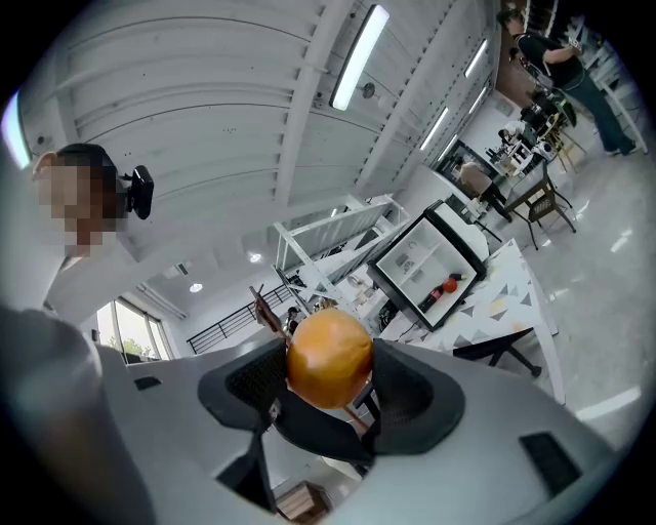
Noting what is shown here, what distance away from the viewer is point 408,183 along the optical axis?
15.924 feet

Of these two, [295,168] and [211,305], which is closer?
[295,168]

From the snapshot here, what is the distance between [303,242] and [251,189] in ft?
3.44

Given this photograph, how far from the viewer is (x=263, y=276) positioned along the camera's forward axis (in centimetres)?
631.6

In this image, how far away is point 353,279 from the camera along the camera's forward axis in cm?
460.5

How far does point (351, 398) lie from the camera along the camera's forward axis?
0.09 m

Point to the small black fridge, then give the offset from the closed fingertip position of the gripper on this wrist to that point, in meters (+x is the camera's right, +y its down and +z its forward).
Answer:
[431,265], offset (0.648, -0.033, 0.763)

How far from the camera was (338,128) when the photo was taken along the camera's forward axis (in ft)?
5.81

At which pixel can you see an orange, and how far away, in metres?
(329,359), 0.090 metres

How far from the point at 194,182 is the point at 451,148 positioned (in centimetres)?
746.1

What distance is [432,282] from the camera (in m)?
0.84

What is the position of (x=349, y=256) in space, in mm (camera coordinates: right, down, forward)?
(163, -40, 1234)

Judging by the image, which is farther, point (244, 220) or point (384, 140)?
point (384, 140)

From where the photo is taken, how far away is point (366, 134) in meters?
2.16

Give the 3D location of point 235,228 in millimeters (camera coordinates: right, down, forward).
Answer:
(-1132, -408, 1692)

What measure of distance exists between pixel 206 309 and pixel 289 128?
6865 millimetres

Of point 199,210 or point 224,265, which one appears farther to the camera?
point 224,265

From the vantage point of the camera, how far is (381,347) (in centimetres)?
9.0

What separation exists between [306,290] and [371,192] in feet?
11.89
